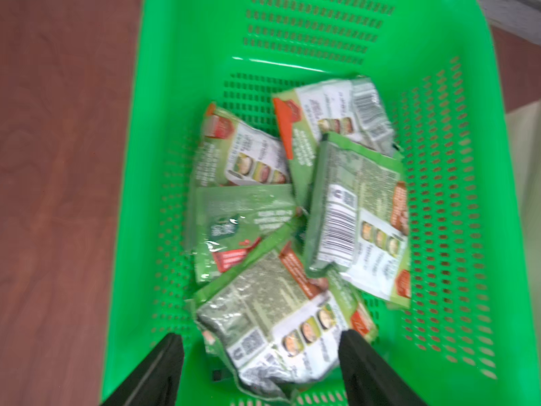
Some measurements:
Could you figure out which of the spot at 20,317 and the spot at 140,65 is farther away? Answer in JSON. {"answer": "spot at 20,317"}
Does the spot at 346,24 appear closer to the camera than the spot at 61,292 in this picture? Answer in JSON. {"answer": false}
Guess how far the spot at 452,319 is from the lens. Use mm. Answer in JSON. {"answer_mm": 194}
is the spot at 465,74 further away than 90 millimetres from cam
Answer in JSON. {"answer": true}
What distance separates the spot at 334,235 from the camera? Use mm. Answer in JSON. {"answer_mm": 190}
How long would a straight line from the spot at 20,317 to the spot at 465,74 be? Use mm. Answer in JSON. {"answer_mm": 421}
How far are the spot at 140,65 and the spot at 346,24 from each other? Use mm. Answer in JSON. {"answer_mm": 192}
